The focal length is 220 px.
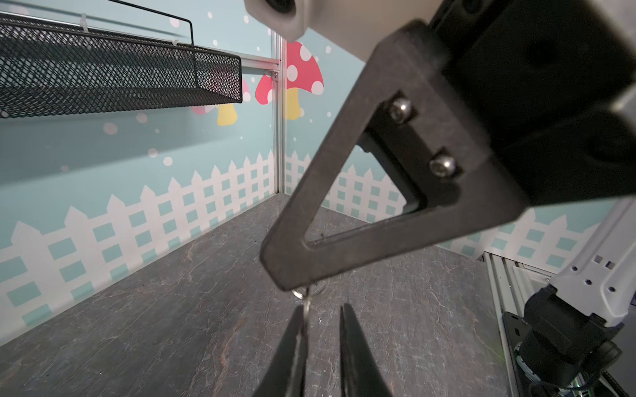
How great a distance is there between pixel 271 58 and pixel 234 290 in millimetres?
635

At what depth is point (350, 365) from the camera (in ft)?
0.207

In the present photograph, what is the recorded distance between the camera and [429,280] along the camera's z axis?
528 mm

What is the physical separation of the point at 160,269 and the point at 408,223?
60.2cm

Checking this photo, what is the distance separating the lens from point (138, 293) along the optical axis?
1.448ft

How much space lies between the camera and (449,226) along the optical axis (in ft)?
0.221

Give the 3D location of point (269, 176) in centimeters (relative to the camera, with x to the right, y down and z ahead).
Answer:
(-20.7, -5.7, 88.2)

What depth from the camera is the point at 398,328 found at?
0.415 m

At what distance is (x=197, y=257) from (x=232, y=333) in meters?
0.231

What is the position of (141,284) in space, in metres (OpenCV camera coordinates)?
(-0.374, 0.180, 0.458)

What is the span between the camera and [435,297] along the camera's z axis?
1.583 ft

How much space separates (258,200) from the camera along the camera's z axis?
86.1 cm

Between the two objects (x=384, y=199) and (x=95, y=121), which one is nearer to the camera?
(x=95, y=121)

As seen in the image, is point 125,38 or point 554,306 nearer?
point 554,306

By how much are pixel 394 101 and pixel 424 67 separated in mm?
12

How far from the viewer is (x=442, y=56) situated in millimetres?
67

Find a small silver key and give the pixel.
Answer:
[305,311]

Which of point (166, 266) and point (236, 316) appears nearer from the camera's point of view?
point (236, 316)
